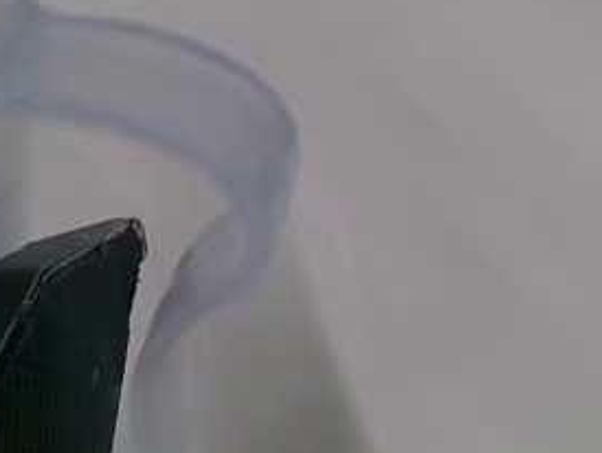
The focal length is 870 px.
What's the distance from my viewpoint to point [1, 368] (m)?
0.066 metres.
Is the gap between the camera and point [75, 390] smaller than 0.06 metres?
No.
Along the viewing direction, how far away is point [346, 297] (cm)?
18.3 centimetres.
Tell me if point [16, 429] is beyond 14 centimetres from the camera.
No.
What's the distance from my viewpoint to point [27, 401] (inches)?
2.7 inches.
